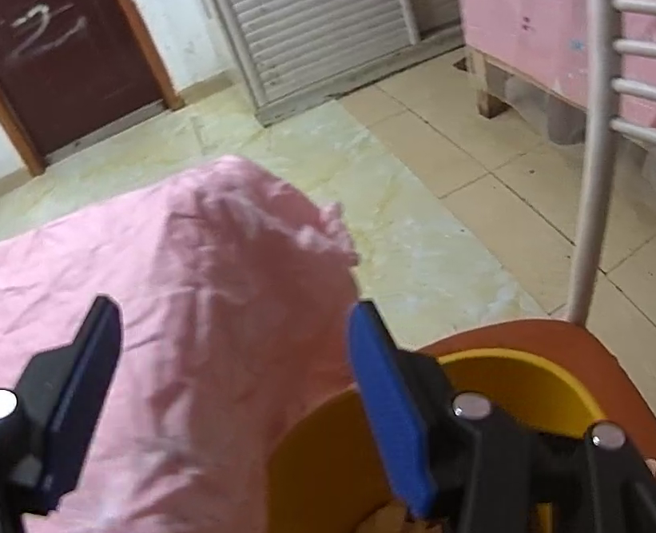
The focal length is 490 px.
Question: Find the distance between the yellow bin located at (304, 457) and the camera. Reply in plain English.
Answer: 31.5 centimetres.

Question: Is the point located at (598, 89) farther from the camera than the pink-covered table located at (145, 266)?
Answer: Yes.

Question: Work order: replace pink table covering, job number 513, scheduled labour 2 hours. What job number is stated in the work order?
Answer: Job number 513.

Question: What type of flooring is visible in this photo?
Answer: The floor is covered with glossy, light-coloured tiles.

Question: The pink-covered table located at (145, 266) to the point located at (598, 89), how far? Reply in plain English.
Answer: ~39.5 centimetres

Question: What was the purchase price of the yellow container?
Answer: The photo cannot tell.

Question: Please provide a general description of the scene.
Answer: The photo shows an indoor room in which a gripper with two jaws is held in the foreground, near a surface draped in wrinkled pink fabric. A yellow container rests on a reddish-brown seat beside a pale metal frame. A dark reddish-brown door and a pale slatted panel are visible in the background.

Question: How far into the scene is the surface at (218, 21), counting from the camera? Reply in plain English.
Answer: About 160.9 centimetres from the camera.

